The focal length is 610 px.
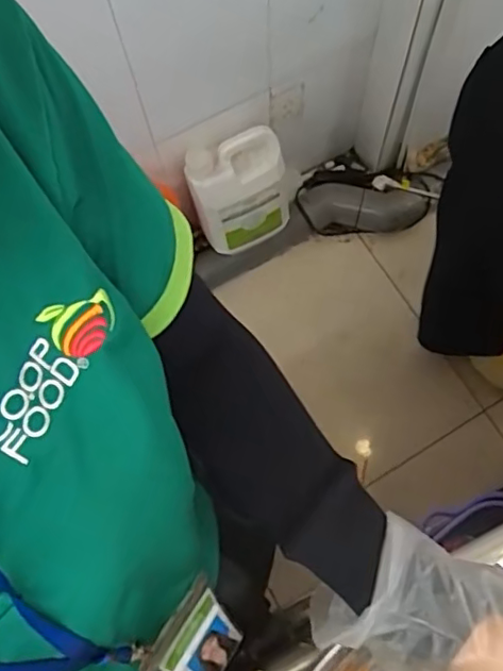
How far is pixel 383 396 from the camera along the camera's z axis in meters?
1.443

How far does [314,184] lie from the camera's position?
154.7 cm

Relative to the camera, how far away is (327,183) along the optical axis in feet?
5.006

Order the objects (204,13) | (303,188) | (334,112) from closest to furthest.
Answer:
(204,13)
(334,112)
(303,188)

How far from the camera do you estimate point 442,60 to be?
1324mm

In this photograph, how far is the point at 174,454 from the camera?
1.039 ft

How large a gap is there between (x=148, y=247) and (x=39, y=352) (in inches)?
3.58

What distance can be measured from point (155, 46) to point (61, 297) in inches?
37.44

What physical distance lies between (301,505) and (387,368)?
1.094 m

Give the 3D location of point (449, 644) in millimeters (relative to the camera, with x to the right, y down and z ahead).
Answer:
(102, 159, 321)

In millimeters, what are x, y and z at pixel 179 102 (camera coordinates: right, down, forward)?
(-139, -449, 1165)

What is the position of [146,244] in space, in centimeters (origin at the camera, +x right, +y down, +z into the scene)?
(-5.4, -4.8, 31.8)

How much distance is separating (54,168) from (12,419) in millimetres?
100

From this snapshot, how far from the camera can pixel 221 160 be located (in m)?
1.241

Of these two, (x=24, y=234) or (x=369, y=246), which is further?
(x=369, y=246)

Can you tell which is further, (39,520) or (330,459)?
(330,459)

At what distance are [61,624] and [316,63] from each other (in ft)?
3.889

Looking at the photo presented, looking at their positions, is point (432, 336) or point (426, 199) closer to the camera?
point (432, 336)

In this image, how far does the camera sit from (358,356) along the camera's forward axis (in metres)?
1.473

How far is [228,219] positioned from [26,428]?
3.648 ft

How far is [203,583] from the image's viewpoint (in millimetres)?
409

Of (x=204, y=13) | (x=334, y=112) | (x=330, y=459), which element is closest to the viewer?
(x=330, y=459)

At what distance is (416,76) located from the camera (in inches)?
54.18
